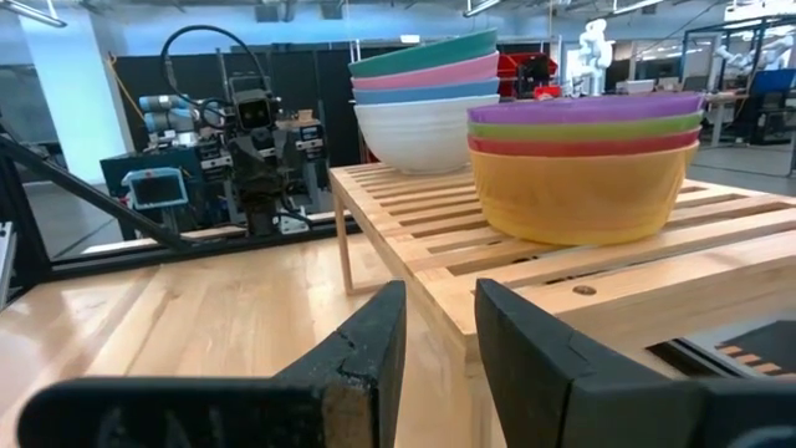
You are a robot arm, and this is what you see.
Q: how should the end effector move to reach the purple bowl located at (x=595, y=110), relative to itself
Round it.
A: Right 3 inches, up 2 inches, forward 3 inches.
Q: Which is the closer one to the gripper tips, the green bowl located at (x=474, y=45) or the white bowl located at (x=413, y=131)?
A: The white bowl.
Q: Along the approach vector, what's the offset from the TCP to the yellow bowl located at (x=570, y=200)? Round it.
A: 4 inches.
Q: What move in the plane normal to the approach direction makes the tool tip face the pink bowl located at (x=470, y=70) head-on? Round it.
A: Right 2 inches, up 2 inches.
Q: How far to the left or right of where the gripper is pointing is the yellow bowl located at (x=570, y=200)? Round it.
A: Right 3 inches.
Q: How far must the jaws travel forward to reach the level of the pink bowl located at (x=470, y=70)? Round it.
A: 11 inches.
